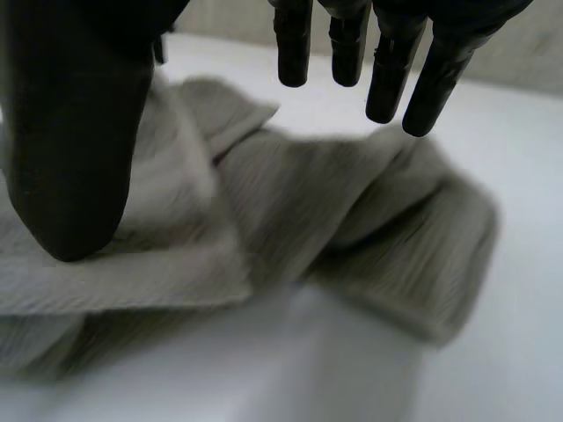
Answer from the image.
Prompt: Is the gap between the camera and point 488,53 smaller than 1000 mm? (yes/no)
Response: Yes.

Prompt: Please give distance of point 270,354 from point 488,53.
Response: ~59.2 cm.

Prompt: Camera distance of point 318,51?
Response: ~69.1 cm.

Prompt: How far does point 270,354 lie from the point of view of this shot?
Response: ~19.9 cm.

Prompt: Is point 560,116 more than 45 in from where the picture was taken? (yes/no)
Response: No.

